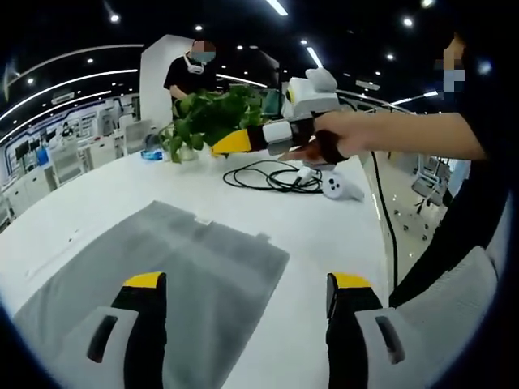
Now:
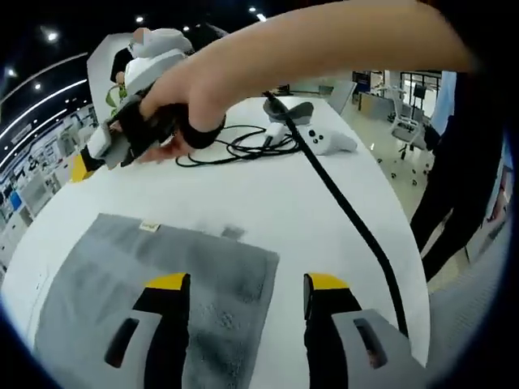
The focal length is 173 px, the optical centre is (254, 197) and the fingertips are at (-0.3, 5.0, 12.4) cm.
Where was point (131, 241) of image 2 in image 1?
[186, 227]
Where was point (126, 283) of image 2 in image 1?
[179, 255]
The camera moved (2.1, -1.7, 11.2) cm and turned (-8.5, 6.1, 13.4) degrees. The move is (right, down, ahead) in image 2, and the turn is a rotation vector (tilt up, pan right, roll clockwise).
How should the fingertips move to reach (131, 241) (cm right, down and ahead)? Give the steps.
Match in image 1: (186, 227)
Lens distortion: too large to triangulate
Depth ≈ 19.2 cm
Right of the camera ≈ -17.2 cm
Down from the camera ≈ 6.2 cm
From the fingertips = (right, down, depth) - fingertips = (-17.2, 6.2, 19.2) - (-0.3, 5.0, 12.4) = (-16.9, 1.2, 6.8) cm
Between the fingers? no
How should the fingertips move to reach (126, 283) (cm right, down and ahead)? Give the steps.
Match in image 1: (179, 255)
Lens distortion: too large to triangulate
Depth ≈ 14.1 cm
Right of the camera ≈ -14.9 cm
Down from the camera ≈ 10.1 cm
From the fingertips = (right, down, depth) - fingertips = (-14.9, 10.1, 14.1) - (-0.3, 5.0, 12.4) = (-14.6, 5.1, 1.7) cm
Between the fingers? no
